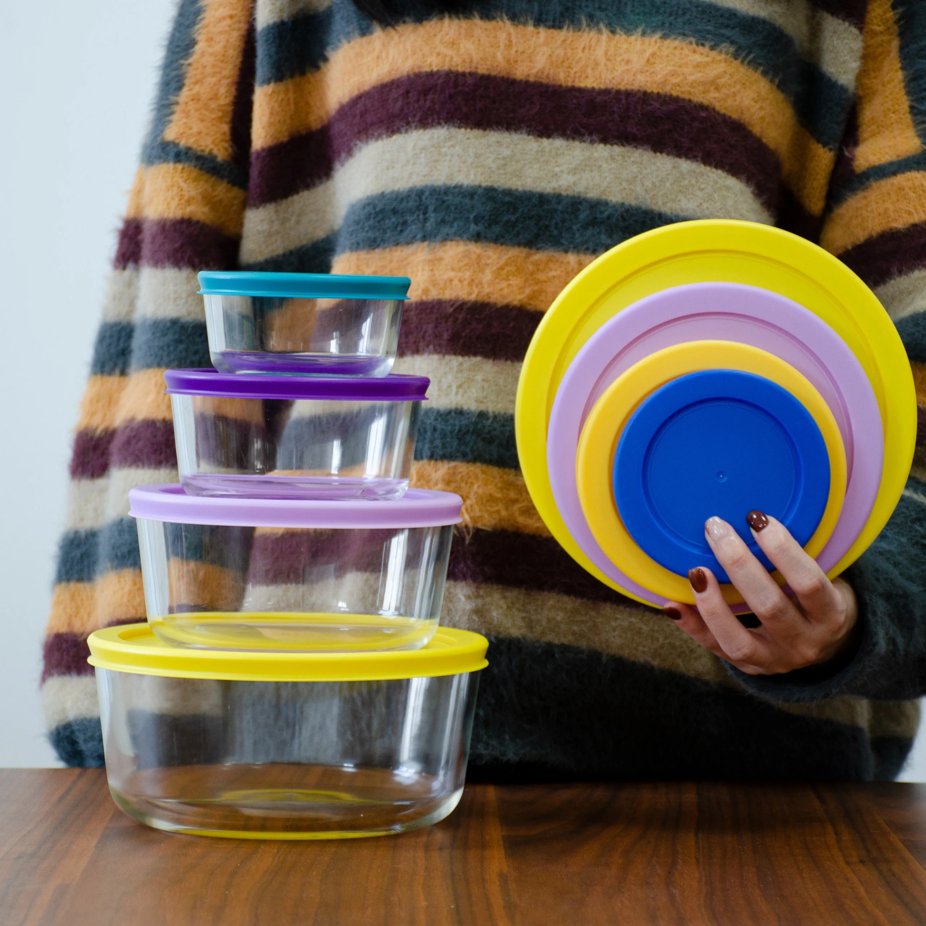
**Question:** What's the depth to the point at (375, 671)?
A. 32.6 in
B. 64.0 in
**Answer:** A. 32.6 in

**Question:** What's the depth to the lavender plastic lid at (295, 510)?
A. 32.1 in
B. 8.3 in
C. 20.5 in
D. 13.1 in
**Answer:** A. 32.1 in

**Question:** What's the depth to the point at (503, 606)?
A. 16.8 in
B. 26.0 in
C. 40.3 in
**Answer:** C. 40.3 in

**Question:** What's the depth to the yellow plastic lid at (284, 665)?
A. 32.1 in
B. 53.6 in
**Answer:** A. 32.1 in

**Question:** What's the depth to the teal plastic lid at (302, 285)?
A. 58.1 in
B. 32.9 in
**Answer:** B. 32.9 in

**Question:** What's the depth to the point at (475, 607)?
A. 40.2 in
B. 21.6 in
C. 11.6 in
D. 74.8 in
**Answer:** A. 40.2 in

